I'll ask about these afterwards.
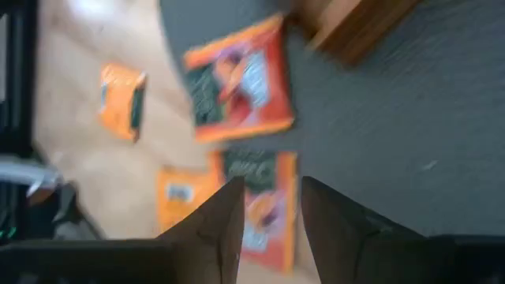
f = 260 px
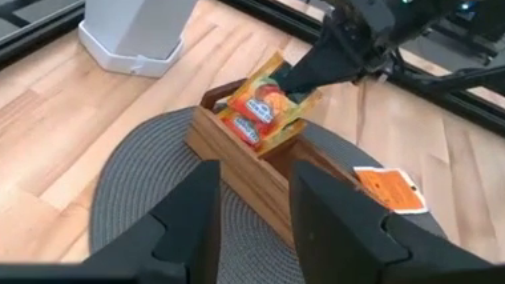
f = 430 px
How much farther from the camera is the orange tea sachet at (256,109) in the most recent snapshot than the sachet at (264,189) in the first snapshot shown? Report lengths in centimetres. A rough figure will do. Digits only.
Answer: 25
